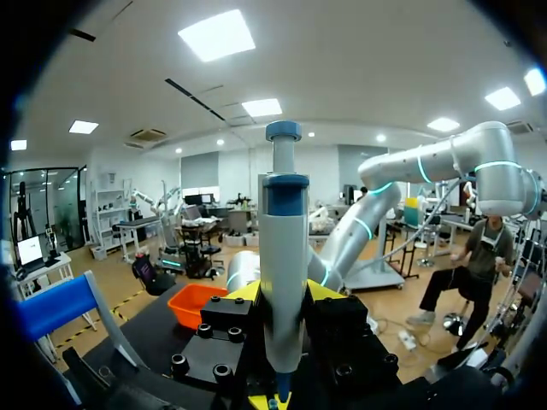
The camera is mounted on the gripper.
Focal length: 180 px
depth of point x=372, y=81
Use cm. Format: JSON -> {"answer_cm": 172.4}
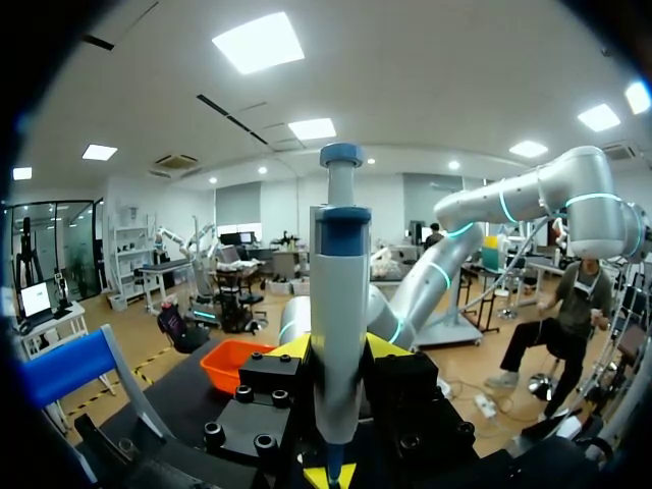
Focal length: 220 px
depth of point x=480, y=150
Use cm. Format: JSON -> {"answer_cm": 299.9}
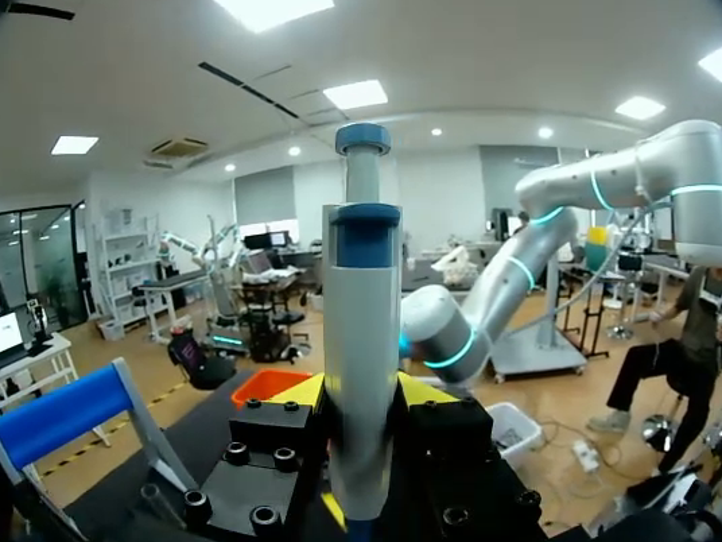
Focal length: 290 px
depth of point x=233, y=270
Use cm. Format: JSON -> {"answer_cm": 300.5}
